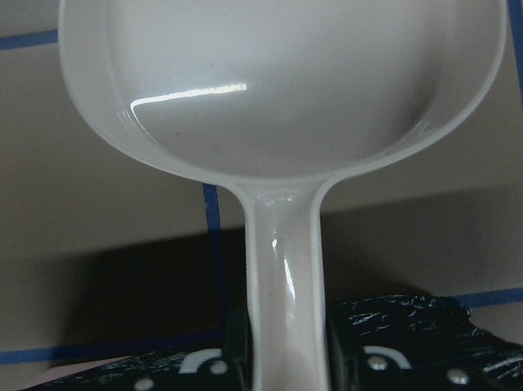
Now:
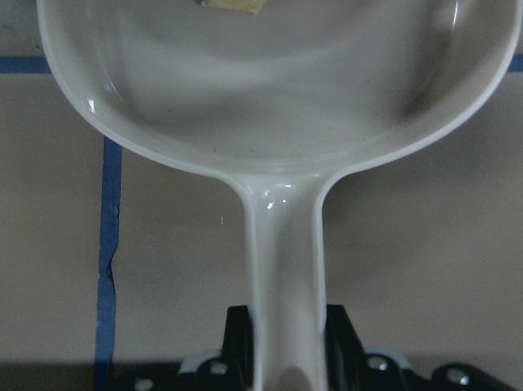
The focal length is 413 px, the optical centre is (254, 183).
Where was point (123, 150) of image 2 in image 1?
hidden
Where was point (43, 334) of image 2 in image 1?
[166, 215]
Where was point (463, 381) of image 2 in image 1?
on the gripper
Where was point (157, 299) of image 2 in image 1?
hidden
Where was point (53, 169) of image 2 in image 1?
hidden
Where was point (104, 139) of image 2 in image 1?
hidden
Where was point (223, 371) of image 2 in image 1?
on the gripper
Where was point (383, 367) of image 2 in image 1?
on the gripper
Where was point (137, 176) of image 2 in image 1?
hidden
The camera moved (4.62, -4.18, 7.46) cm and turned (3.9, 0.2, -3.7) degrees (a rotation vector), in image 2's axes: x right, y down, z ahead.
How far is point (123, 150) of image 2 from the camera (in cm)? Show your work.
Same point in image 1: hidden, so can't triangulate
Estimated depth ≈ 22.8 cm
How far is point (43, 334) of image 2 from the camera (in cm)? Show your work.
Same point in image 1: (166, 215)
Lens distortion: small
With the camera's turn undone = (166, 215) rotated by (-3.9, -0.2, 3.7) degrees = (161, 238)
Parallax in x = 161 − 43 = 118 px
Pixels from centre = 161 − 254 = -93 px
Depth = (focal length × move right − pixels from centre × move ahead) / parallax = (413 × 4.62 − (-93) × 7.46) / 118 = (1908.06 − (-693.78)) / 118 = 2601.84 / 118 = 22.0 cm
